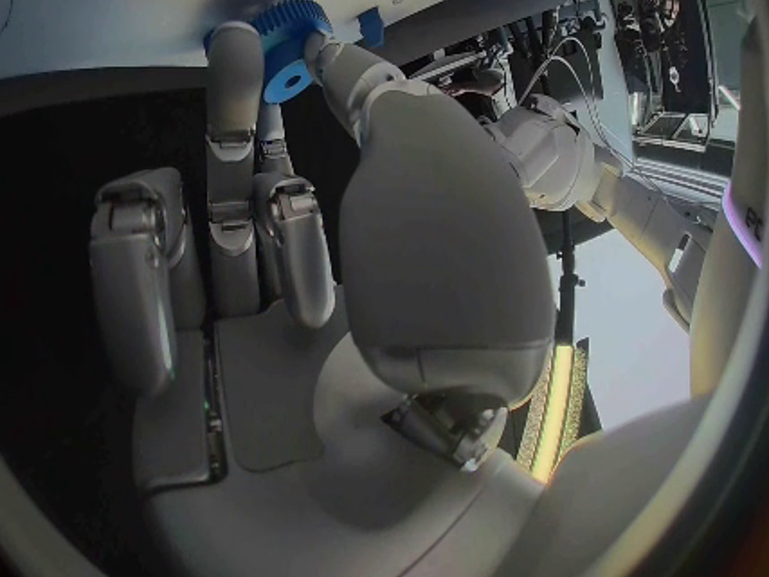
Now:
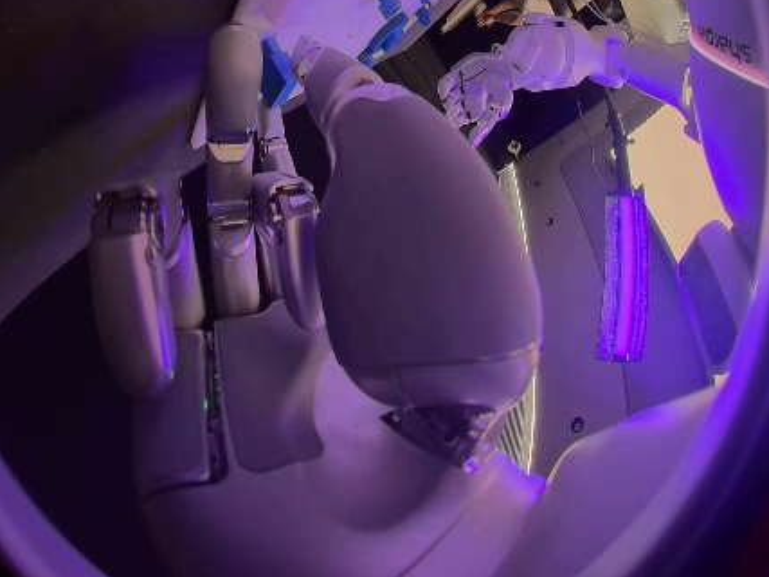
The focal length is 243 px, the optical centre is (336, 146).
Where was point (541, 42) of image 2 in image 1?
[559, 147]
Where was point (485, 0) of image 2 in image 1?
[452, 74]
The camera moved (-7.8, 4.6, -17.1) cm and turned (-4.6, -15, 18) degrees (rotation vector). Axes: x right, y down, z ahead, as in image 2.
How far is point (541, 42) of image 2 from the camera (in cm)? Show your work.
Match in image 1: (559, 147)
Lens distortion: too large to triangulate
Estimated depth: about 29.2 cm
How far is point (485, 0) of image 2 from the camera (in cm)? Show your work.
Match in image 1: (452, 74)
Lens distortion: too large to triangulate
Estimated depth: about 161.2 cm
